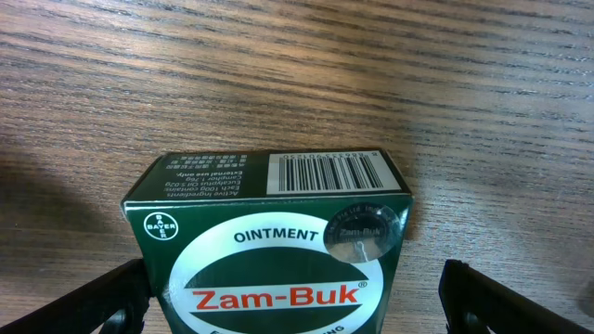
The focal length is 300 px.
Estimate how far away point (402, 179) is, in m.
0.072
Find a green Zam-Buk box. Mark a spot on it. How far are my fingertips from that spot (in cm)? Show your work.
Where the fingertips would meet: pixel (295, 274), depth ≈ 9.5 cm
Green Zam-Buk box: pixel (269, 227), depth ≈ 6.8 cm
Forward = object depth - fingertip depth = 6.8 - 9.5 = -2.7 cm
Right of the fingertips ≈ -0.6 cm
Down from the fingertips ≈ -2.0 cm
Straight-line distance = sqrt(forward^2 + right^2 + down^2) = sqrt((-2.7)^2 + (-0.6)^2 + (-2.0)^2) = 3.4 cm
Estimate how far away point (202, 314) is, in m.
0.082
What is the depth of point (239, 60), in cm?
7.5
